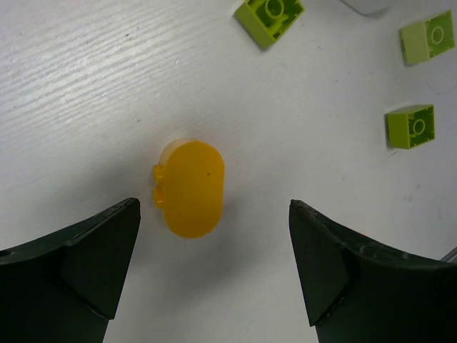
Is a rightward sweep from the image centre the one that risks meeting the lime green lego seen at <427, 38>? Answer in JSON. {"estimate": "yes"}
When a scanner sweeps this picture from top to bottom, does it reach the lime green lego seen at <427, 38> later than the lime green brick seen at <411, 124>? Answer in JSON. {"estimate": "no"}
